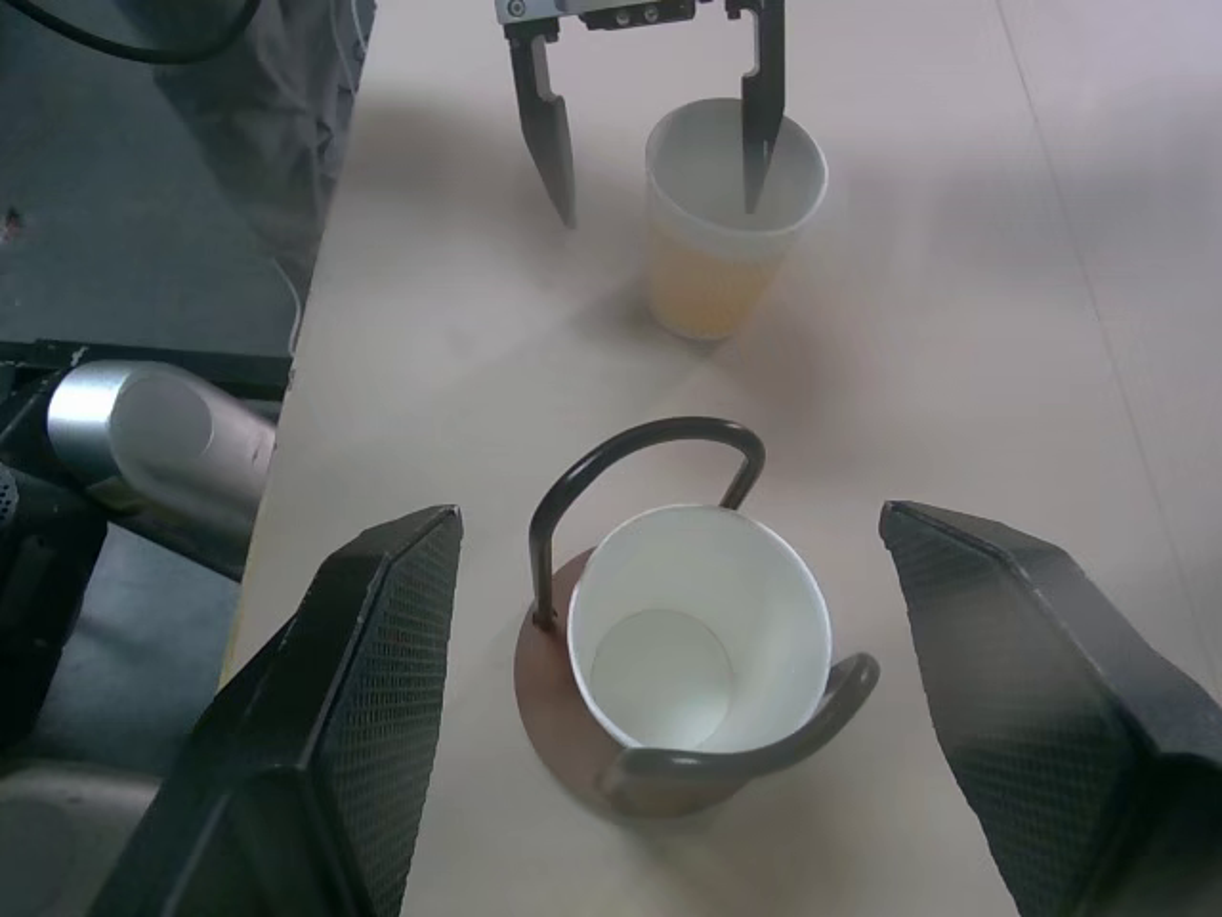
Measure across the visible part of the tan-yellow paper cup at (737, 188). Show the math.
True size ≈ 9.7 cm
Endpoints: (737, 100), (737, 329)
Size in the image = 329 - 100 = 229 px
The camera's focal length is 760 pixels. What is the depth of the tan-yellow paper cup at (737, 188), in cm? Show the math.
Distance from the camera = focal length * true size / size in the image = 760 * 9.7 / 229 = 32.2 cm
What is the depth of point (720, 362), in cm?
35.7
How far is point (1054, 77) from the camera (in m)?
0.465
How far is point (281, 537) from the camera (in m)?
0.308
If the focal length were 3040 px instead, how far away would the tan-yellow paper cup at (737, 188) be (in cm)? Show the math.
Distance from the camera = focal length * true size / size in the image = 3040 * 9.7 / 229 = 128.8 cm
